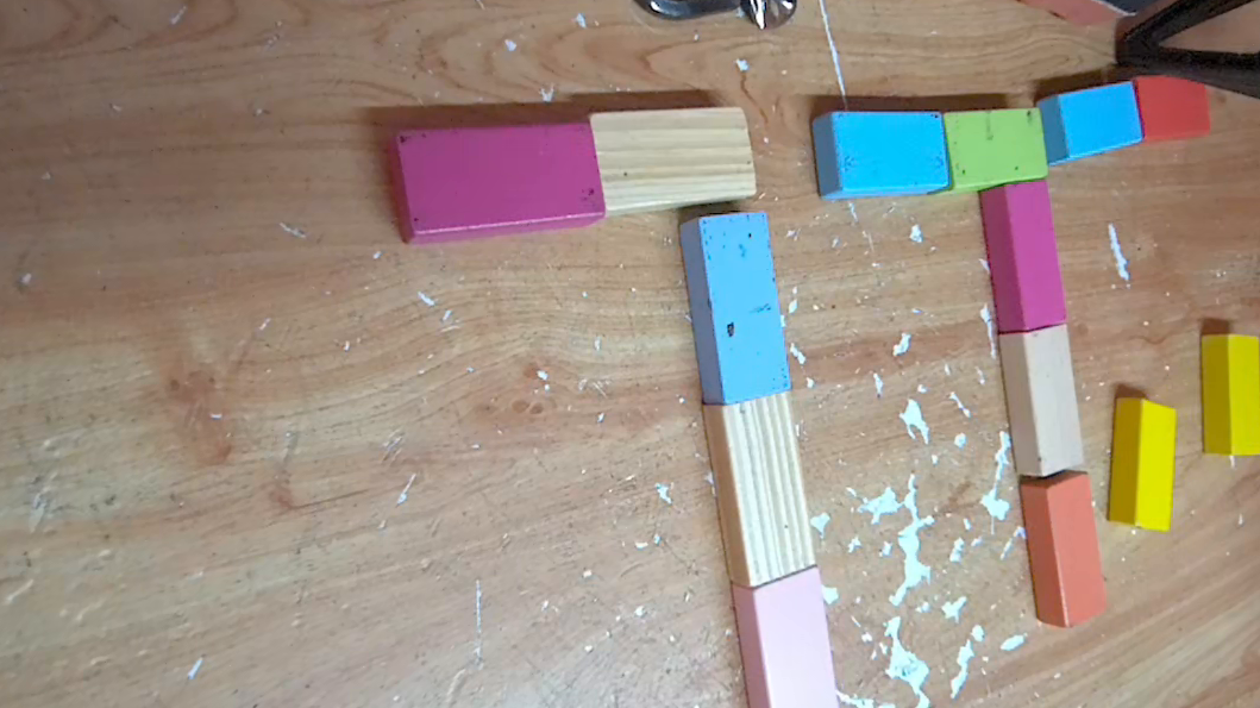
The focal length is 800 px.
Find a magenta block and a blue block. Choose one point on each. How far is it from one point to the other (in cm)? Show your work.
Magenta block: at (476, 177), depth ≈ 23.2 cm
Blue block: at (729, 242), depth ≈ 27.3 cm
Gap in the image plane ≈ 7.8 cm
Depth gap = 27.3 - 23.2 = 4.1 cm
Distance = sqrt(gap in the image plane^2 + depth gap^2) = sqrt(7.8^2 + 4.1^2) = 8.8 cm
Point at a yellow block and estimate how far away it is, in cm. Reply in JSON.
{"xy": [1142, 420], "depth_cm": 38.3}
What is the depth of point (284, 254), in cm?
22.1
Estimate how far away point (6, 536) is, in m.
0.19
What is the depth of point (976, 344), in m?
0.35
